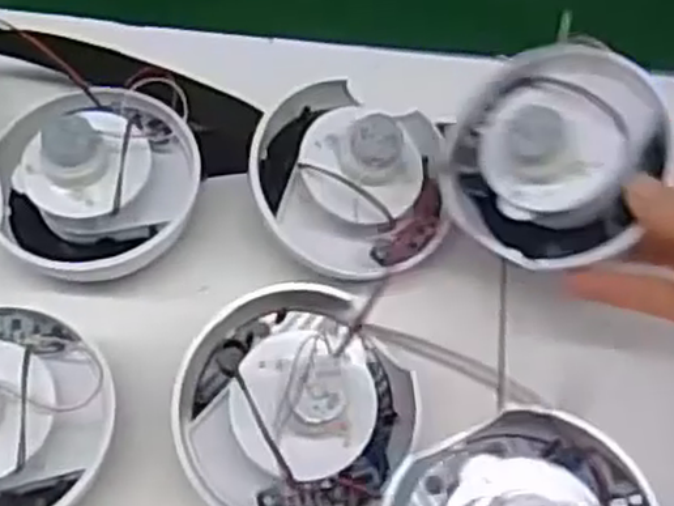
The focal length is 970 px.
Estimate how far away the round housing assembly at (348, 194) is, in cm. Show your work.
Endpoints: (341, 79), (341, 281)
Physical span ≈ 10.4 cm
Span in pixels = 281 − 79 = 202 px
Distance = focal length × physical span ÷ span in pixels = 970 × 10.4 ÷ 202 = 49.9 cm
